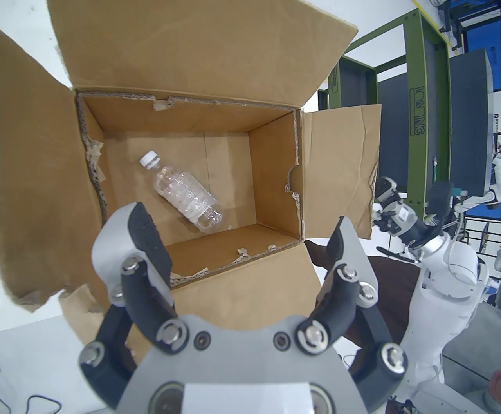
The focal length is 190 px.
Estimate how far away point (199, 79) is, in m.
0.209
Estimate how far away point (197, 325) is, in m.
0.062
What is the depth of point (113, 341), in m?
0.069
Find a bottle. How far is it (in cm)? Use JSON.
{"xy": [183, 197], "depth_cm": 36.4}
